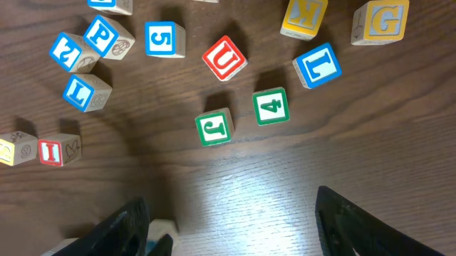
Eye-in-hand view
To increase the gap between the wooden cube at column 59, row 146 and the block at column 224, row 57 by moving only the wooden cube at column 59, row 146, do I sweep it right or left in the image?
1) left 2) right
1
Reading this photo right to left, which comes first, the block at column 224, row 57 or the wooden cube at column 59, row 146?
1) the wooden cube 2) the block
2
